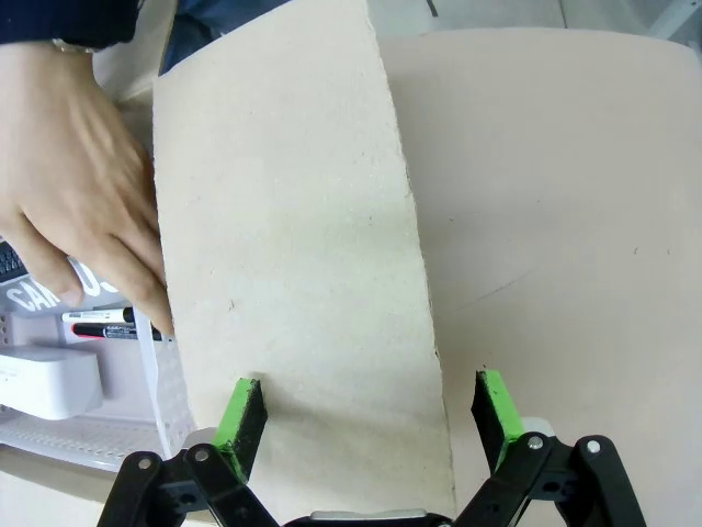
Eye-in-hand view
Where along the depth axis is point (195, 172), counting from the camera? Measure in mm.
That's 155 mm.
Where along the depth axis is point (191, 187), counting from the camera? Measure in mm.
That's 157 mm.
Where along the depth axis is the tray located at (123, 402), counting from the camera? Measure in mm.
That's 298 mm.
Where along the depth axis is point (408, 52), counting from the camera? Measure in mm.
That's 262 mm.
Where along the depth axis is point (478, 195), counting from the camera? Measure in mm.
That's 254 mm.
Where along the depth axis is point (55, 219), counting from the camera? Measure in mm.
That's 162 mm.
